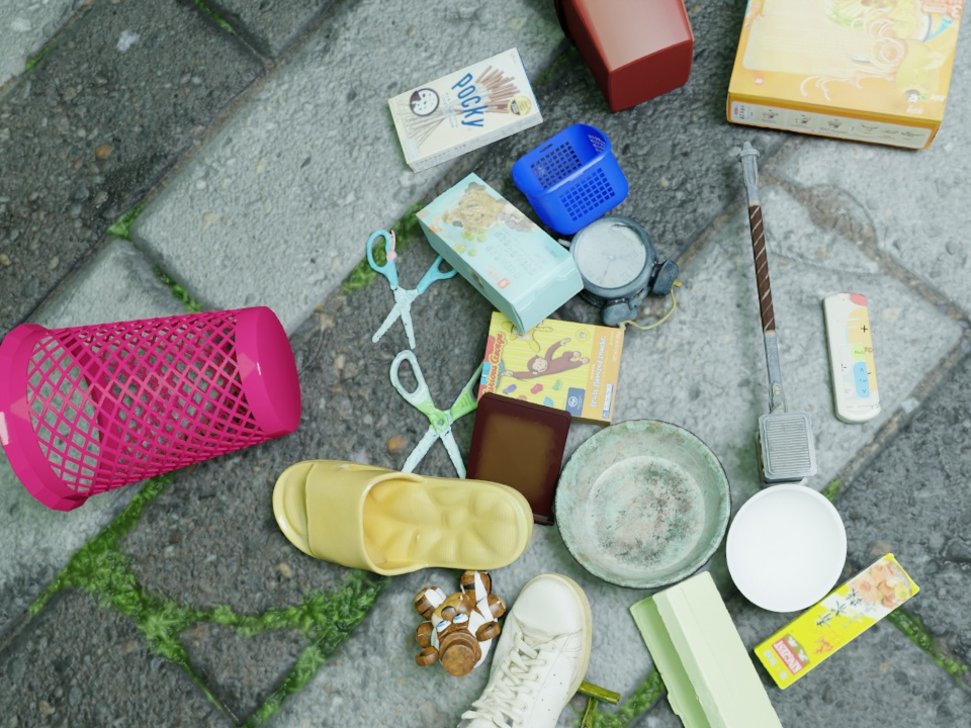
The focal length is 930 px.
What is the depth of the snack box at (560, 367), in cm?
88.8
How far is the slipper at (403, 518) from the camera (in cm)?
85.9
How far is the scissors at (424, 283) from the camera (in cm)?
95.7
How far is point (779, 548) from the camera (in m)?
0.800
